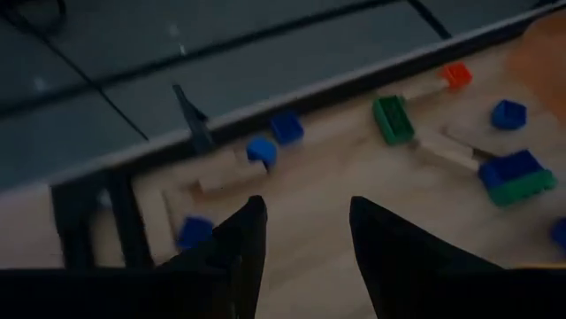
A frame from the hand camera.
**Question:** If the two objects switched spots, which would shift right in the camera's view, the green block at 393,123 or the small blue block at 509,111?
**Answer:** the green block

**Question:** Should a rope on the green block at 393,123 be pulled rightwards to centre it in the frame?
**Answer:** no

